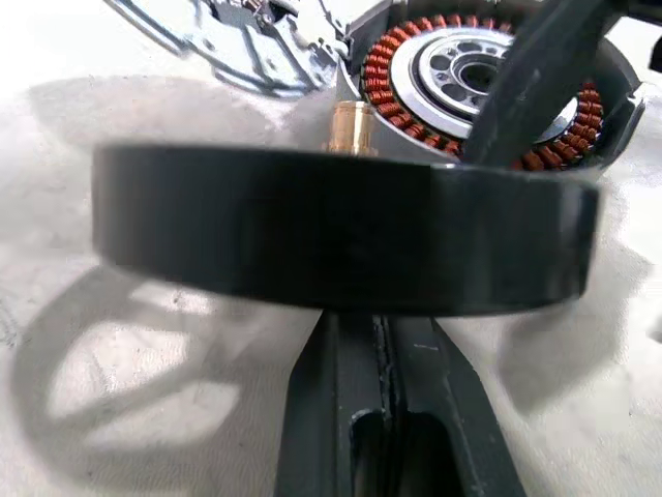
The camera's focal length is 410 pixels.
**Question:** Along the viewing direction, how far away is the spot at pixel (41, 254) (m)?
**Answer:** 0.116 m

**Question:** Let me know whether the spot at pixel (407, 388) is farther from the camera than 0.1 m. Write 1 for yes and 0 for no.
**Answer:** 0

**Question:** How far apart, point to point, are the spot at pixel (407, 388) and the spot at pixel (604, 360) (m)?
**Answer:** 0.079 m

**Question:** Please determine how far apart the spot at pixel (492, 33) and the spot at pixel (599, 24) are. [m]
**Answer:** 0.060 m

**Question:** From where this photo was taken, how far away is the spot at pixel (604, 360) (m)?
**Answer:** 0.107 m

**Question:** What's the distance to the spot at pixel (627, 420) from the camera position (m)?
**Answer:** 0.098 m

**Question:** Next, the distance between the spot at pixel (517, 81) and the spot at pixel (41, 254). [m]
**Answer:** 0.135 m

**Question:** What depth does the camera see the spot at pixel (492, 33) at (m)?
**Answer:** 0.147 m

